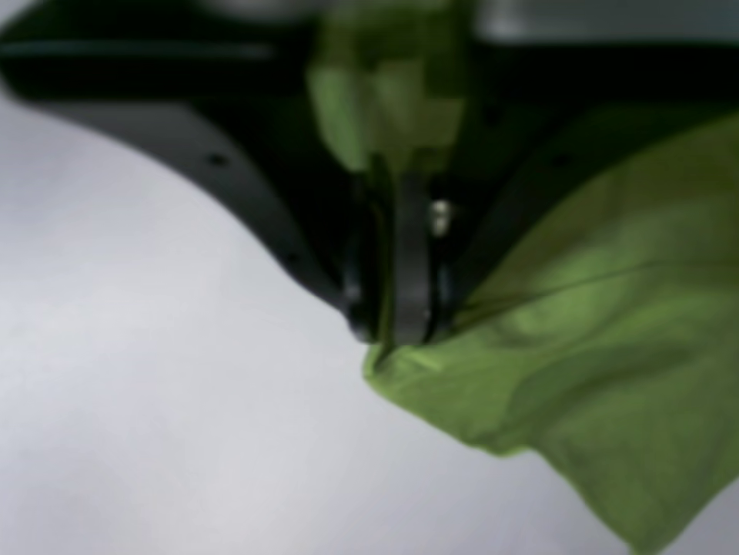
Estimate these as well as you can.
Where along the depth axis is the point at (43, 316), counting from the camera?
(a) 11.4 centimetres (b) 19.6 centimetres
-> a
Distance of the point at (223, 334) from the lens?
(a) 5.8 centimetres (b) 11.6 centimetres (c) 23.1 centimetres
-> b
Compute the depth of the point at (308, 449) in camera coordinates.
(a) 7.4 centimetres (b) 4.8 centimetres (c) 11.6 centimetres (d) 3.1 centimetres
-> c
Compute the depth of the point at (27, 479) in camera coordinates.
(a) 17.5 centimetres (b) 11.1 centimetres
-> b
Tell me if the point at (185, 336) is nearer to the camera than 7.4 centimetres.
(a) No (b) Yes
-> a
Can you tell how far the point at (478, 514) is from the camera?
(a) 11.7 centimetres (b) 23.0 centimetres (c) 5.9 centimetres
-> a
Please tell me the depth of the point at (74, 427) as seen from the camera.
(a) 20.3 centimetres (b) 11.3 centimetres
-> b
